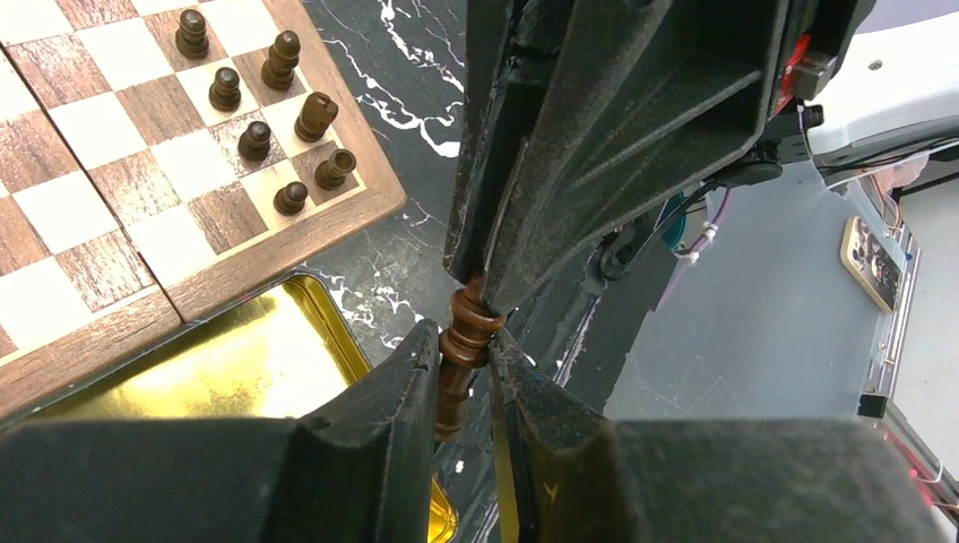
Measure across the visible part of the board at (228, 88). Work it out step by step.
Physical span: about 14.3 cm
Edge pixels: (85, 169), (319, 38)
Span in the image = sqrt((319 - 85)^2 + (169 - 38)^2) = 268 px
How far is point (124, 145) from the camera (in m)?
0.235
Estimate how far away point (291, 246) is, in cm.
27.0
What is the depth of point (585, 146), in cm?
10.2
